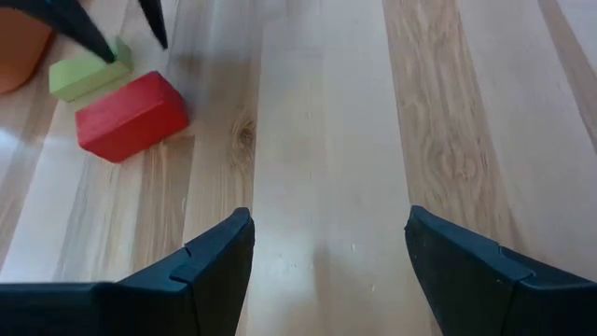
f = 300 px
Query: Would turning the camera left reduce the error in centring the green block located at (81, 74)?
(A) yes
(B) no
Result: (A)
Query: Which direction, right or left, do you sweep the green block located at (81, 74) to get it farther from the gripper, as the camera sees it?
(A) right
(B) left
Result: (B)
